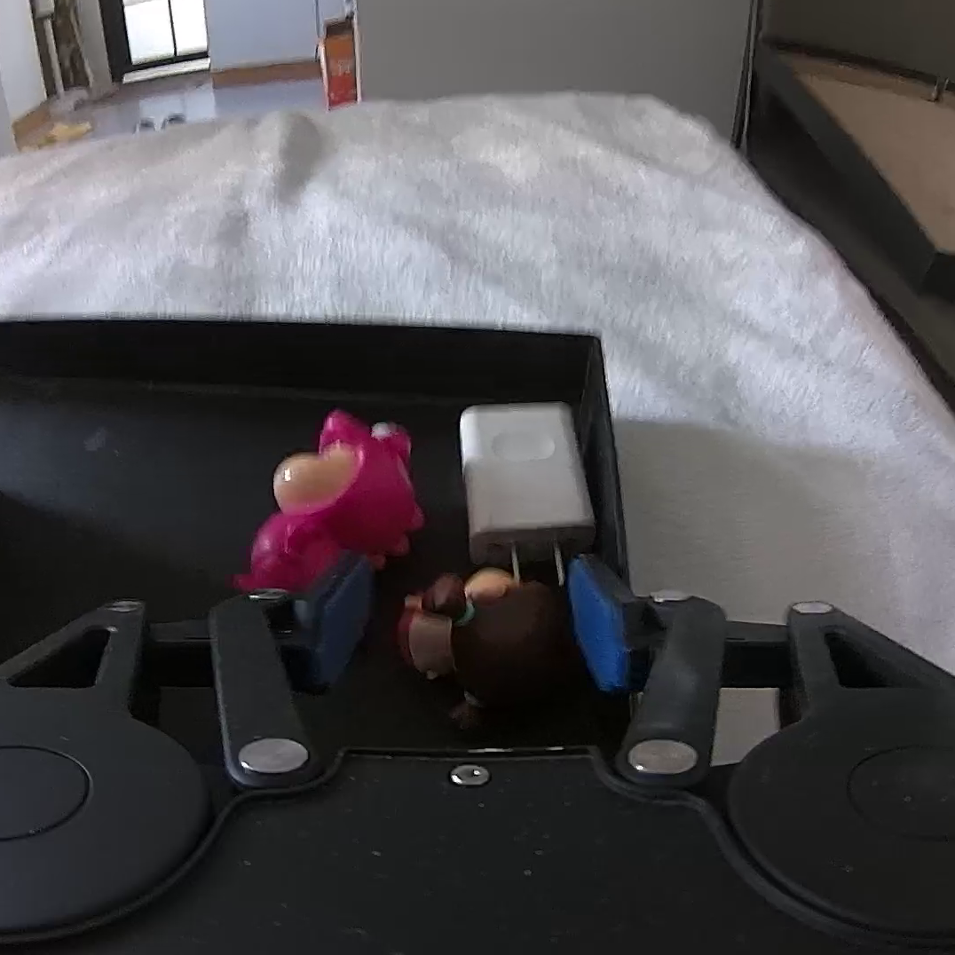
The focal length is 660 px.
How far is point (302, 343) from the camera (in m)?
0.219
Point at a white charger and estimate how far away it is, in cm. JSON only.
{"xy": [528, 484], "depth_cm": 17.8}
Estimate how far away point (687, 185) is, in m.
0.366
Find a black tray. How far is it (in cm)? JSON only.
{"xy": [96, 399], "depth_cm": 22.8}
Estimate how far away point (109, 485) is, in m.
0.197
